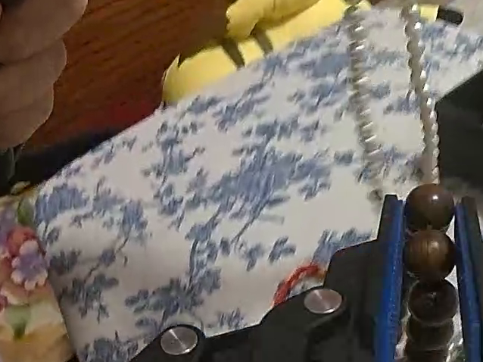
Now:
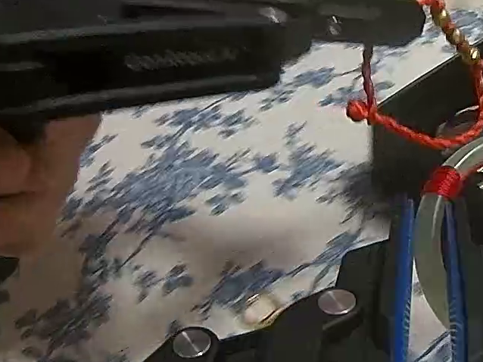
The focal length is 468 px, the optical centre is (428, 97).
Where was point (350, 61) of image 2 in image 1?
[400, 77]
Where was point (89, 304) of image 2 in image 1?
[201, 277]
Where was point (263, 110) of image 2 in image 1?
[336, 120]
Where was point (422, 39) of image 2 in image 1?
[458, 56]
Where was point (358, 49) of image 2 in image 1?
[407, 68]
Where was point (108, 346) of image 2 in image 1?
[222, 307]
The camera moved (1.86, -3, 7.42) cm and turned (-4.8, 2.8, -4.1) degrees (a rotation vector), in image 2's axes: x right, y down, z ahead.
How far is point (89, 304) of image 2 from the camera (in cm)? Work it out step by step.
In image 1: (201, 277)
Lens distortion: too large to triangulate
Depth by eye: about 18.6 cm
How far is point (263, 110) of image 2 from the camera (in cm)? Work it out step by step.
In image 1: (336, 120)
Lens distortion: too large to triangulate
Depth by eye: about 32.1 cm
